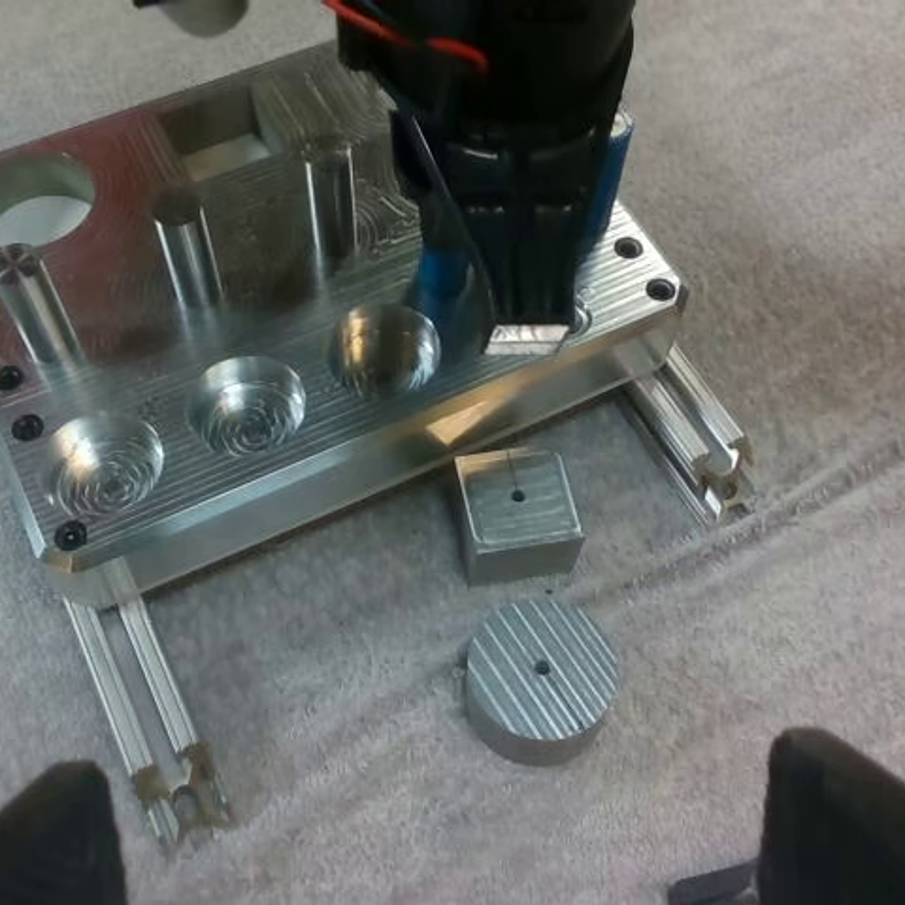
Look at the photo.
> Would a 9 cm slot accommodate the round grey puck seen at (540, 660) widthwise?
Yes.
